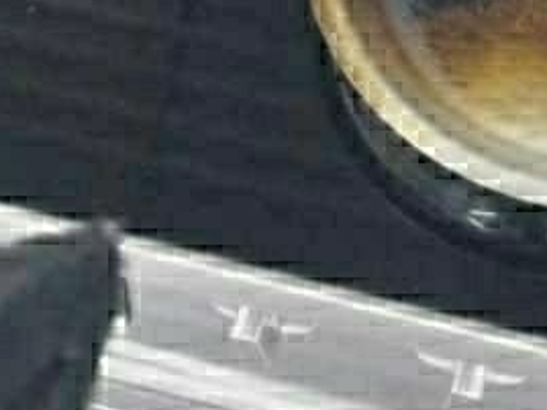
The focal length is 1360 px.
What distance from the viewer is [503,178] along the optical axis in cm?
42.0

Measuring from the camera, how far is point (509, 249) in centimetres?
43.2

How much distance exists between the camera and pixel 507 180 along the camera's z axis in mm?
419

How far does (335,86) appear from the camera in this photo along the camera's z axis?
0.462 meters

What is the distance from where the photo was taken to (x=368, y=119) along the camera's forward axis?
0.448 metres

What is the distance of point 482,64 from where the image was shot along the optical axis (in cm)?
45.9

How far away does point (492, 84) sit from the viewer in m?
0.455

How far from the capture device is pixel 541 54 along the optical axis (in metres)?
0.461
